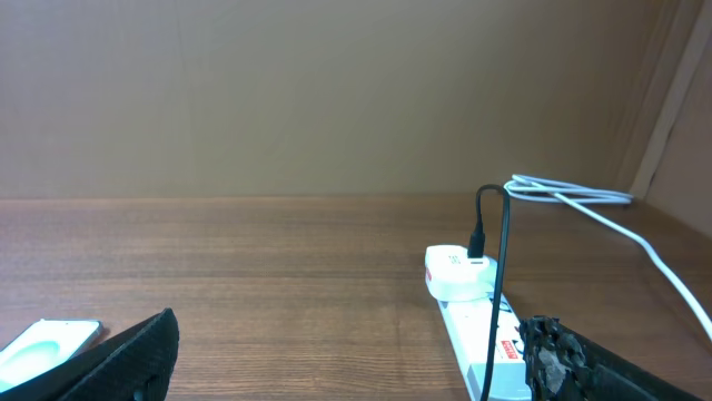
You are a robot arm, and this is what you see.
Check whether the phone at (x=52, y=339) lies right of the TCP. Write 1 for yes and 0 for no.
0
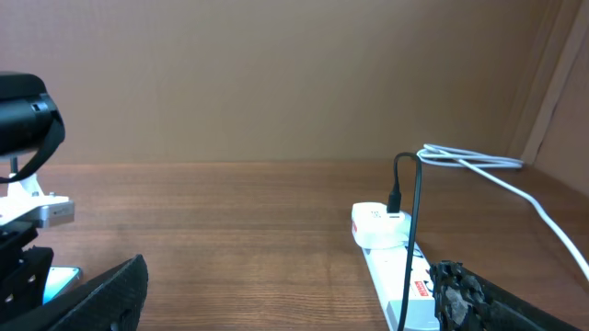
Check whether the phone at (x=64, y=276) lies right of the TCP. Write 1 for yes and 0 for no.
0
